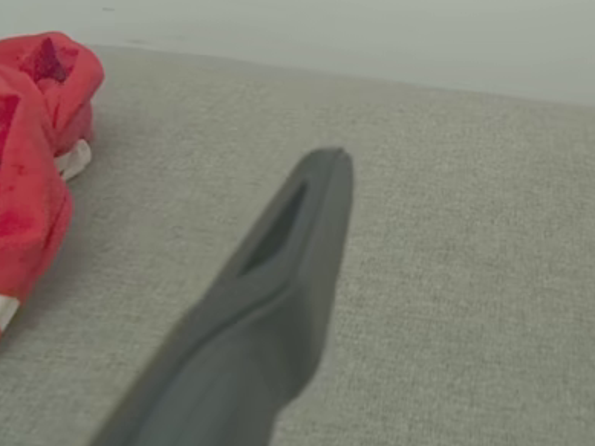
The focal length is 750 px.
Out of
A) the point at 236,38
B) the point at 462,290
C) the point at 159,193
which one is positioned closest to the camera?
the point at 462,290

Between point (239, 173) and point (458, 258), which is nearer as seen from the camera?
point (458, 258)

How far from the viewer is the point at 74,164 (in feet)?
1.256

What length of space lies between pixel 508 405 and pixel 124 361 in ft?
0.438

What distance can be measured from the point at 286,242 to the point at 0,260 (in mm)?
219

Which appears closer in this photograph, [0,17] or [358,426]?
[358,426]

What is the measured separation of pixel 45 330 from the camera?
31.0 cm

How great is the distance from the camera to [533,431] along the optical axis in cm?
25.2

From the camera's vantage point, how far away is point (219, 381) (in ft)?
0.261

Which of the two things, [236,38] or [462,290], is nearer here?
[462,290]

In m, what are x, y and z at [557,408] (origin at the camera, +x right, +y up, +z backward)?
(0.088, -0.066, -0.259)

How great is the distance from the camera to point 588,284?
305 mm

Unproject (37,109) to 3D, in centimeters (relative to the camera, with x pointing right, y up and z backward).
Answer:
(-9.5, 4.5, -32.0)

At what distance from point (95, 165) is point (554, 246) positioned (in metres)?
0.219

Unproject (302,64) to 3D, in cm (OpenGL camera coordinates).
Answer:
(0.2, 14.5, -70.6)

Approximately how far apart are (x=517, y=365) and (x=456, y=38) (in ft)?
1.397

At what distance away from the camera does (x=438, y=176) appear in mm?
377

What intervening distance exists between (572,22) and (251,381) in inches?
23.22

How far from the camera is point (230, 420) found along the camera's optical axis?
79mm

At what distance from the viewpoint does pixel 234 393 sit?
0.262ft

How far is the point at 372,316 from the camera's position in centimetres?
30.1

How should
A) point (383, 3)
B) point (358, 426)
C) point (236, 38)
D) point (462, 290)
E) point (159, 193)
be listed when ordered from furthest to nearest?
point (236, 38) > point (383, 3) > point (159, 193) > point (462, 290) > point (358, 426)

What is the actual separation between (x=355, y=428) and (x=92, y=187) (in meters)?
0.181
